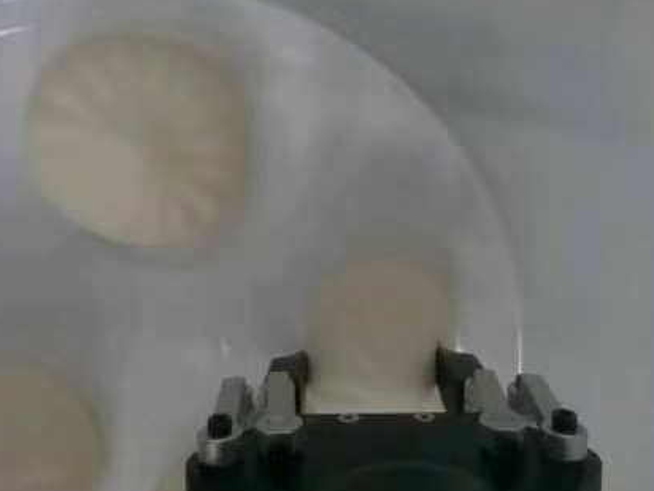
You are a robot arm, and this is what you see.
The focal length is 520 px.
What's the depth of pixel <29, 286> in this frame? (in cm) 21.6 centimeters.
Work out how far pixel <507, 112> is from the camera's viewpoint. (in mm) 268 millimeters.
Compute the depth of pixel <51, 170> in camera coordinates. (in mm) 210 millimeters.
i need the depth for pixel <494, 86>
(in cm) 26.6 centimeters.
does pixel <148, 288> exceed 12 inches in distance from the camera No.
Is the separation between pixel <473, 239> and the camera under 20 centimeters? No.
